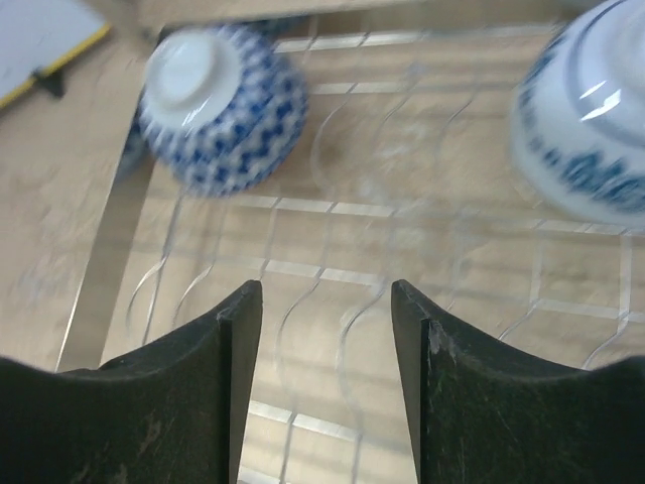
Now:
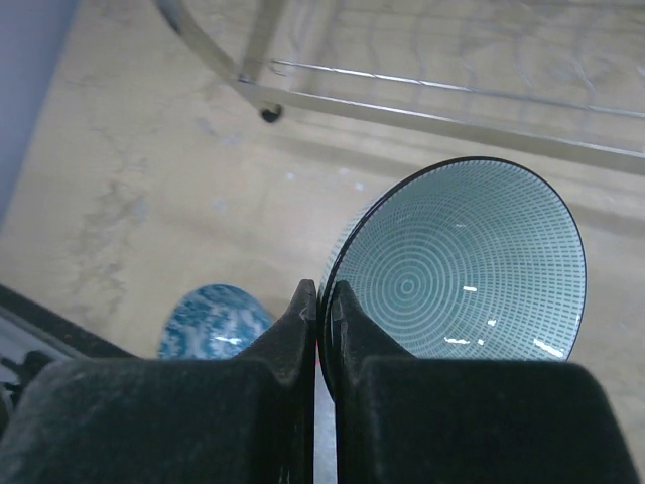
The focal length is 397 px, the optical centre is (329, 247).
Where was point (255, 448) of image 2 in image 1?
on the gripper
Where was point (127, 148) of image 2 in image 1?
out of view
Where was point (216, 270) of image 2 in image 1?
out of view
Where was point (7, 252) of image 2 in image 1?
out of view
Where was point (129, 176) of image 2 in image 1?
out of view
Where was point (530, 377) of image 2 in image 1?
on the gripper
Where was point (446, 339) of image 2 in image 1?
out of view
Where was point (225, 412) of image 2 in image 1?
on the gripper
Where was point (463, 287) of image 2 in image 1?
out of view
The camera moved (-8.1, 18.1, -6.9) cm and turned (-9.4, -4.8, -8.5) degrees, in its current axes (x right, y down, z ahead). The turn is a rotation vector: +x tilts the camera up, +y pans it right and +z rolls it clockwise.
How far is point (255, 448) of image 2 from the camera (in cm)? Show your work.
Match in image 1: it moves with the camera, so can't triangulate
Depth ≈ 3.6 cm
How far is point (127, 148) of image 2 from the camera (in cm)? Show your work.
Match in image 1: out of view, so can't triangulate
Depth ≈ 46.9 cm
